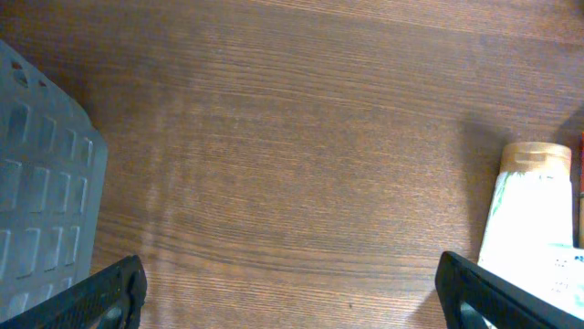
(1) How far left or right of the fingertips is the grey basket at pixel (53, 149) in mm? Answer in a sentence.
Solution: It's 163 mm to the left.
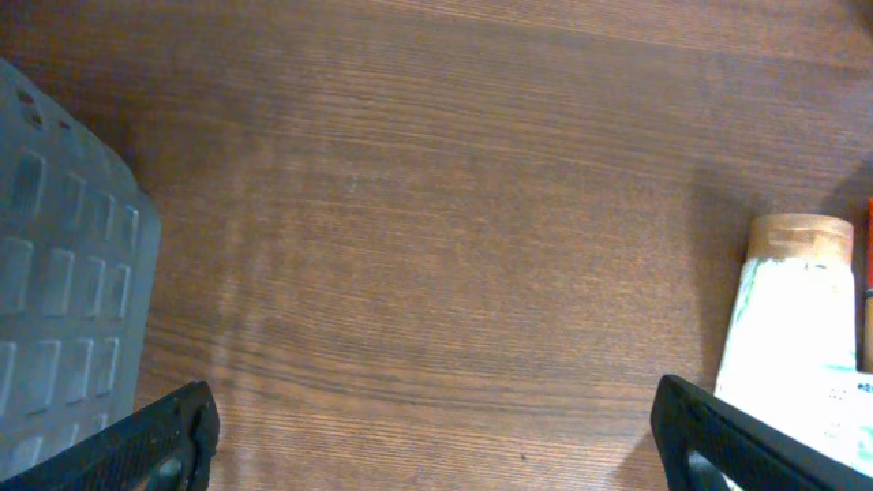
(2) How far left or right of the fingertips is the grey basket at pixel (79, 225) in mm? Answer in a sentence.
Solution: It's 163 mm to the left.
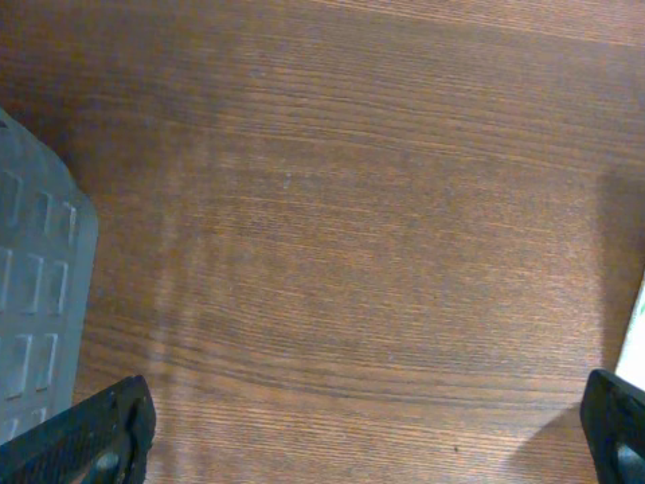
(3) How far left or right of the fingertips is the grey basket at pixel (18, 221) in mm? Answer in a sentence.
Solution: It's 163 mm to the left.
